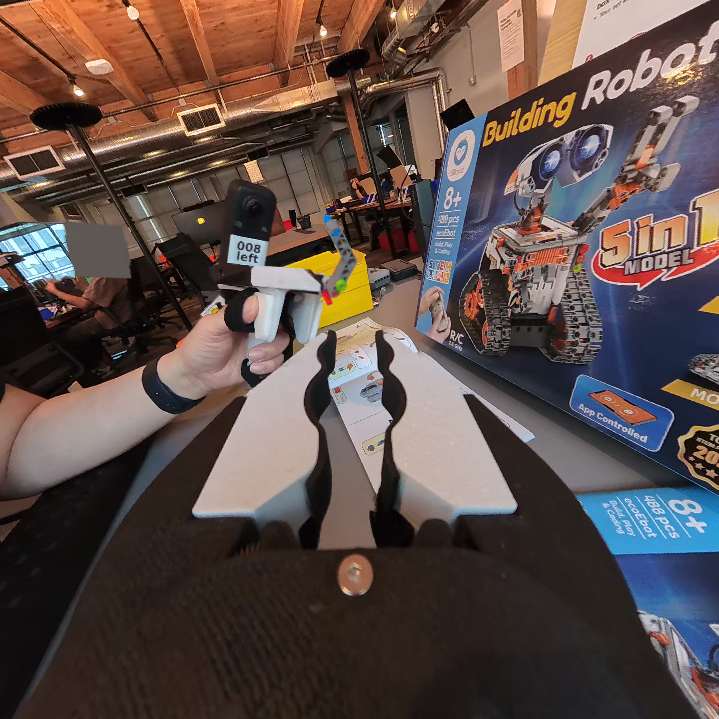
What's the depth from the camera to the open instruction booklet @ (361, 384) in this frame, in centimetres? 35.7
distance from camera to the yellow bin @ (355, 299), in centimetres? 57.9
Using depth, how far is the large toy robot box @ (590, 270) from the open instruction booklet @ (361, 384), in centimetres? 23.2
